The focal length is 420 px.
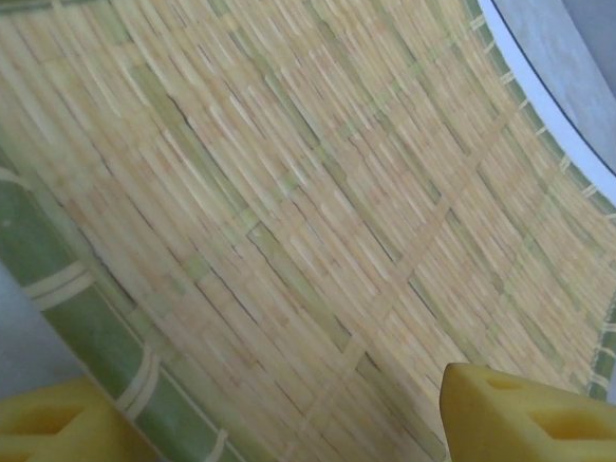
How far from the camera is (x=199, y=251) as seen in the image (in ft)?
0.340

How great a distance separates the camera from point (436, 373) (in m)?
0.142

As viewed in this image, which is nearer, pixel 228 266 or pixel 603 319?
pixel 228 266

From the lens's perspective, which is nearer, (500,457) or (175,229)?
(500,457)

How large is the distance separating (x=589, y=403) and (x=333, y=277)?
7.2 centimetres

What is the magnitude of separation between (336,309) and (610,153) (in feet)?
0.922

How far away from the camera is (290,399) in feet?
0.362

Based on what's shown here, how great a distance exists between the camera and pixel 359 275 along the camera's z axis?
0.136 metres

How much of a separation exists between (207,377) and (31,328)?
1.57 inches

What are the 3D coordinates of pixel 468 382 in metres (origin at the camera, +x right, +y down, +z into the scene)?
(0.031, 0.030, 0.081)

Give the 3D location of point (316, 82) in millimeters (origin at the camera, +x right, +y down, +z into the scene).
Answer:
(3, -53, 149)

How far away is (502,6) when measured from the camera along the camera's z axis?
0.254 meters

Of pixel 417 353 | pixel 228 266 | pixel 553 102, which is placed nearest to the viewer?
pixel 228 266

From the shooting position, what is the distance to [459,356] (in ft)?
0.494

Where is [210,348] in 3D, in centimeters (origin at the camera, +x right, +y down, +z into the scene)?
(-2.4, 2.9, 10.2)

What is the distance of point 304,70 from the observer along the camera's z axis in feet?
0.483

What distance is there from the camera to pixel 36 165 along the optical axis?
0.080 metres

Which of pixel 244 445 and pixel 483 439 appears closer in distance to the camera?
pixel 483 439

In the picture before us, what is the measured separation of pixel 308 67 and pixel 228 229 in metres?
0.074

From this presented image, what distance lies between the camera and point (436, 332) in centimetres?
14.9

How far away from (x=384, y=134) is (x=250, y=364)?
0.333ft

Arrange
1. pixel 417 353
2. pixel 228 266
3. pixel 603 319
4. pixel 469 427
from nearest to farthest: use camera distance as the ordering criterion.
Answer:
pixel 469 427, pixel 228 266, pixel 417 353, pixel 603 319

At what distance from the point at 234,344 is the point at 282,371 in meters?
0.016
